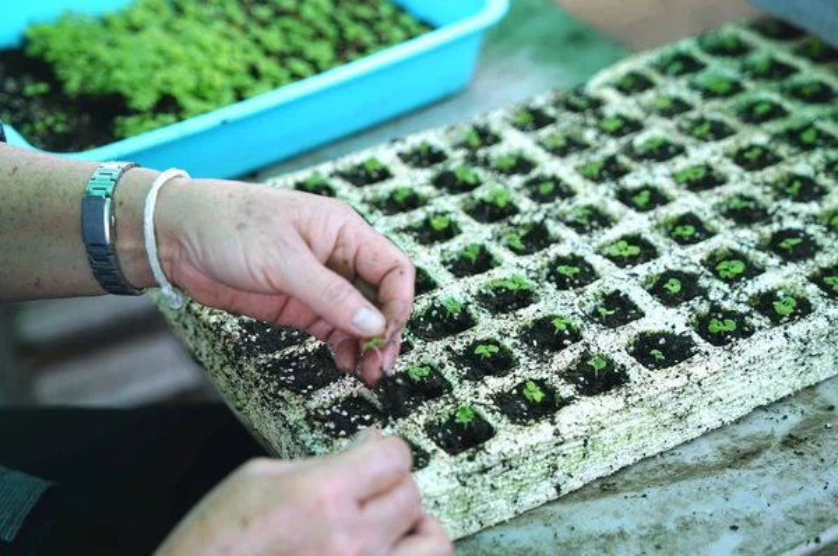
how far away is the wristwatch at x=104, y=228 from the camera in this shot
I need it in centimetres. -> That's 65.1 centimetres.
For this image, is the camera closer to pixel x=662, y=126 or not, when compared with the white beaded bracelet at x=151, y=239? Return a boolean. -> false
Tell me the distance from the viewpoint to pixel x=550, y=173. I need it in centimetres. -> It's 82.7 centimetres away.
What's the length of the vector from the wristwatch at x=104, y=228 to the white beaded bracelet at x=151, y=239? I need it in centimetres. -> approx 2.4 centimetres
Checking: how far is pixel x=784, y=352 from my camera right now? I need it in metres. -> 0.693 metres.
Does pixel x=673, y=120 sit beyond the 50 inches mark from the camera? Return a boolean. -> false
